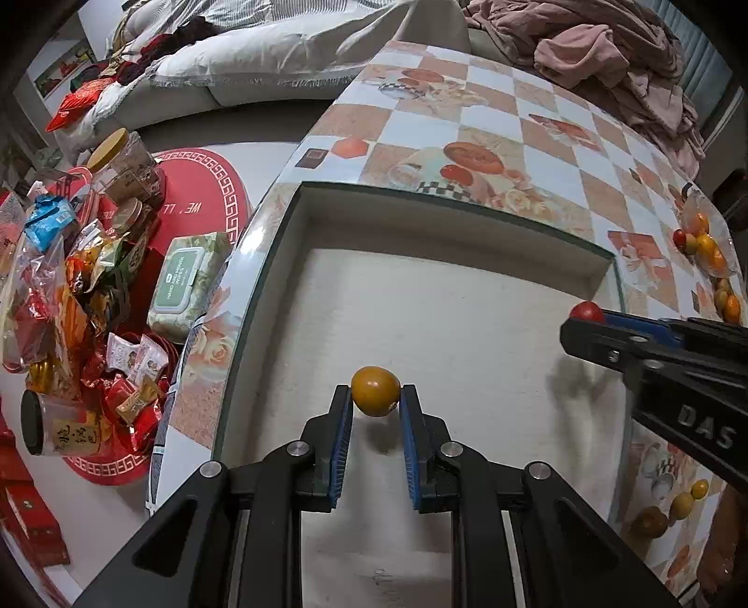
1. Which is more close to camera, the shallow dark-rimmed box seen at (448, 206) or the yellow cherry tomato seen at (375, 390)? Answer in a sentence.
Checking the shallow dark-rimmed box seen at (448, 206) against the yellow cherry tomato seen at (375, 390), the one with less depth is the yellow cherry tomato.
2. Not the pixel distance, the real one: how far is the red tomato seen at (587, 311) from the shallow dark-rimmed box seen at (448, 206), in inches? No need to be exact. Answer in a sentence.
The actual distance between the red tomato seen at (587, 311) and the shallow dark-rimmed box seen at (448, 206) is close to 4 inches.
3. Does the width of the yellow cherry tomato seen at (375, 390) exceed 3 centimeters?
No.
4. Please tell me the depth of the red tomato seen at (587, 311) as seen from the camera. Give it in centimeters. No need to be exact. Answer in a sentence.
Seen from the camera, the red tomato seen at (587, 311) lies at a depth of 12 centimeters.
